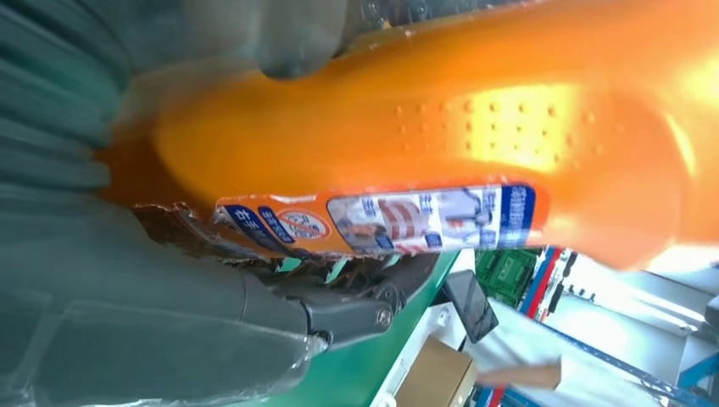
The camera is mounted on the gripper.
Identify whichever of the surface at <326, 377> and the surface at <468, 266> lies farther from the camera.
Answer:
The surface at <468, 266> is the farther one.
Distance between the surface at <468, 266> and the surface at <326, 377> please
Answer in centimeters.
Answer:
63 cm
